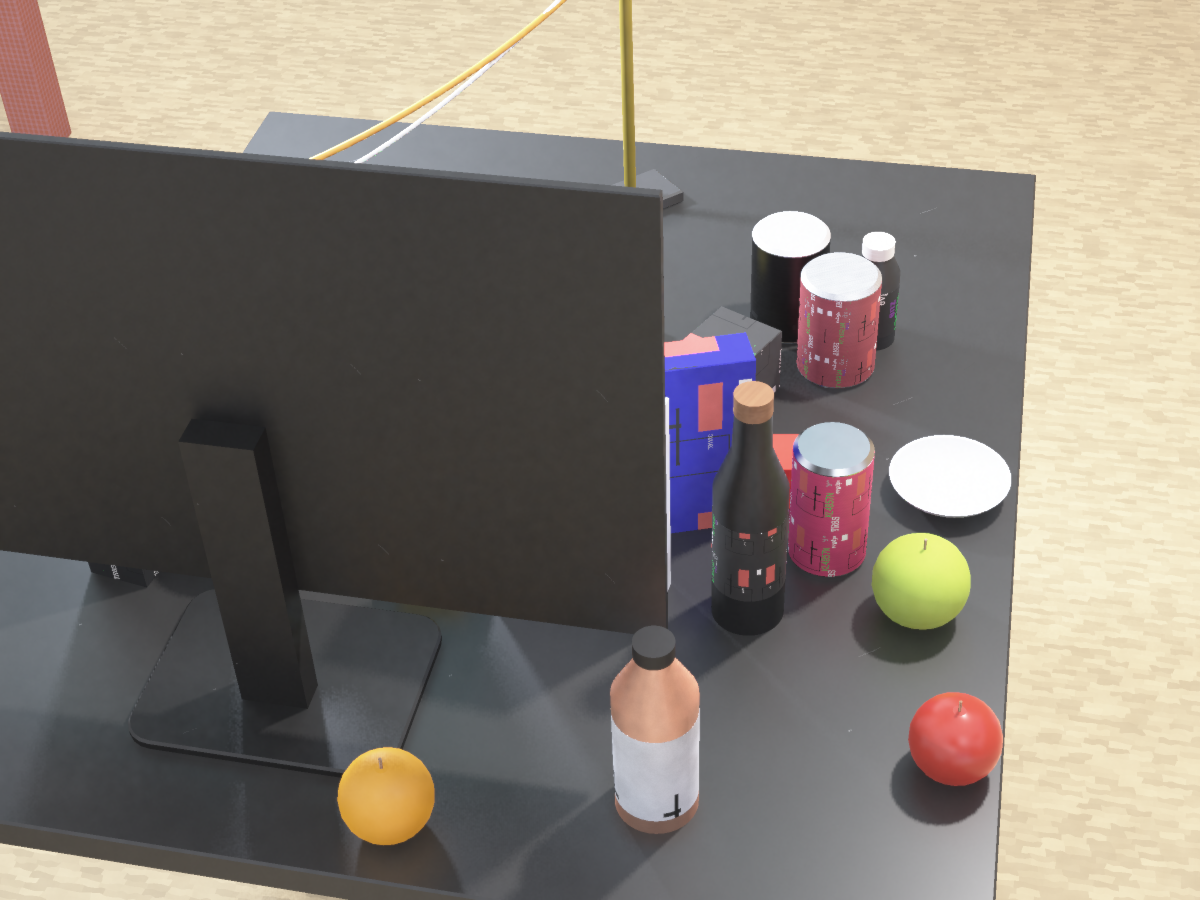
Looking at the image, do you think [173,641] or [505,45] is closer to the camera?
[173,641]

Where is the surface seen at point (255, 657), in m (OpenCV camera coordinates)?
(-0.265, 0.160, 1.400)

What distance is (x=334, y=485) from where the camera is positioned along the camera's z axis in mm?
1295

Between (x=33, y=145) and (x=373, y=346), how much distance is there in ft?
0.813

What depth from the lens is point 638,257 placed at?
43.61 inches

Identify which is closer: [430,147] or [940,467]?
[940,467]

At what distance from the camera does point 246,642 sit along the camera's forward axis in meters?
1.390

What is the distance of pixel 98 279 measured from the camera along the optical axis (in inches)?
47.72

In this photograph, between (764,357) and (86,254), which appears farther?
(764,357)

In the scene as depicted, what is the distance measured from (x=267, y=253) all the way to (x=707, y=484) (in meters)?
0.510

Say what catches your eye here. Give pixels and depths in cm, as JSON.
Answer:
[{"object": "bottle", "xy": [750, 520], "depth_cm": 139.9}]

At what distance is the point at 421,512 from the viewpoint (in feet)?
4.246

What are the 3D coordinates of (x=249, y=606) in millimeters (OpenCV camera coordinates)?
(-262, 117, 1361)

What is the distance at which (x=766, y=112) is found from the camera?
3743 millimetres

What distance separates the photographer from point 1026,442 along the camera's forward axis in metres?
2.949

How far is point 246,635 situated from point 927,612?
53.1 centimetres

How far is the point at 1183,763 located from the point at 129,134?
244.2 cm

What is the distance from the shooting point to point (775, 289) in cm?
172.8
